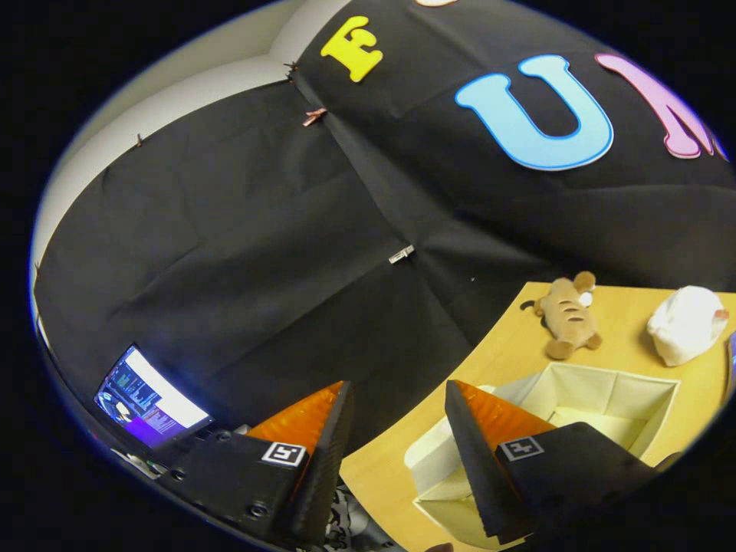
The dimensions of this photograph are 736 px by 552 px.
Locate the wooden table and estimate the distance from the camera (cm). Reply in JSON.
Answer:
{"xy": [507, 349], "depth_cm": 51.9}

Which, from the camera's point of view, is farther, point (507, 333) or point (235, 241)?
point (235, 241)

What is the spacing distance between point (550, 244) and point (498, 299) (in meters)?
0.365

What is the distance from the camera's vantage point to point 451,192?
2.491 feet

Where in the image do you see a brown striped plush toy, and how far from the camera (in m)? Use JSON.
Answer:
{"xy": [569, 313], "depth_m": 0.396}

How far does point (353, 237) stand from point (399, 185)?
0.936ft

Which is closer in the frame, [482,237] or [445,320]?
[482,237]

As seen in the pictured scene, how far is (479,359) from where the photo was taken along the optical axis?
55.3 centimetres

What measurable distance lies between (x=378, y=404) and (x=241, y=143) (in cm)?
132.4

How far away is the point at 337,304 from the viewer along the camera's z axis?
34.61 inches

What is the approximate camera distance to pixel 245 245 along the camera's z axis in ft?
2.590

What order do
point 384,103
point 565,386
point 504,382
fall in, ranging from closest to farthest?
point 565,386 → point 504,382 → point 384,103

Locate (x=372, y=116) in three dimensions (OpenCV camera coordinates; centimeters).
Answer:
(-0.5, -66.2, 73.4)

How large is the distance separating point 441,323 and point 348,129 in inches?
39.69

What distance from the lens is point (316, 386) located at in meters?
0.813

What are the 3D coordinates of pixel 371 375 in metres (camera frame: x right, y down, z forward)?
(0.005, 0.426, 0.877)

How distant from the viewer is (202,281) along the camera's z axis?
0.722 metres

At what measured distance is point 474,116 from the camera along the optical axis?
48.0cm

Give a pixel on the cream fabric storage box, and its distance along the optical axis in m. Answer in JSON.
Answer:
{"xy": [596, 392], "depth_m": 0.183}

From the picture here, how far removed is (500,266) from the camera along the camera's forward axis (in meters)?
0.791

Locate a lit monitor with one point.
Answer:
(149, 399)
